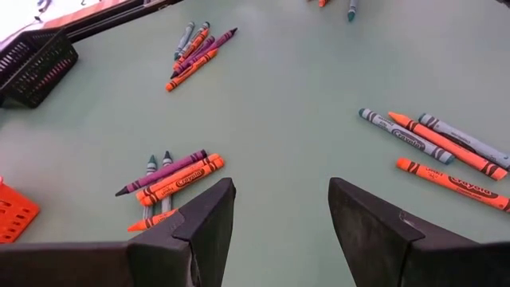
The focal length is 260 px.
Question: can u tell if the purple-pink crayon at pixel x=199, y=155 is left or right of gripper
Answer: Left, that's it.

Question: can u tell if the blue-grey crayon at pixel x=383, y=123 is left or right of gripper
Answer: Right, that's it.

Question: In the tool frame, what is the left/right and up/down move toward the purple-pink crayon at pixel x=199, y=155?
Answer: Go 7.0 cm to the left and 4.5 cm down.

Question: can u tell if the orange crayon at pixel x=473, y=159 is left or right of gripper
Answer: Right, that's it.

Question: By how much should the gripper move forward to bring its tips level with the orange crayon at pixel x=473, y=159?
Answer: Close to 8.1 cm.

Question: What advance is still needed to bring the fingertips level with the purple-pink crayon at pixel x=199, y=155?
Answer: 14.8 cm more.

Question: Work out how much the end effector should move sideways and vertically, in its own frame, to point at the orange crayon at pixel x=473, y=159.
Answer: The sideways and vertical offset from the gripper's axis to the orange crayon at pixel x=473, y=159 is 15.3 cm to the right and 2.1 cm down.

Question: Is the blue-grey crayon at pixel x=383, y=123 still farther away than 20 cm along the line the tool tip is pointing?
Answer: no

